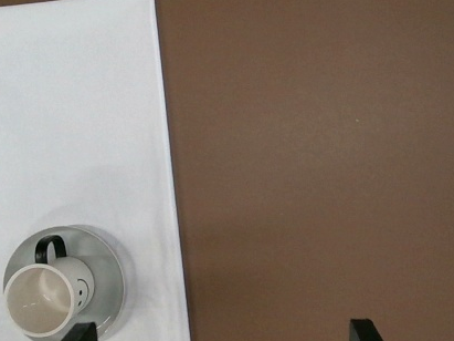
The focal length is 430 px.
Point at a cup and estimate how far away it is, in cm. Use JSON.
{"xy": [46, 292], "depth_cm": 61.7}
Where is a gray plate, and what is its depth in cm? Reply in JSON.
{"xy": [84, 245], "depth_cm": 64.3}
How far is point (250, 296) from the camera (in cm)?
64.4
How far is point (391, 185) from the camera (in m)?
0.64
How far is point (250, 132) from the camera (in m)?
0.65
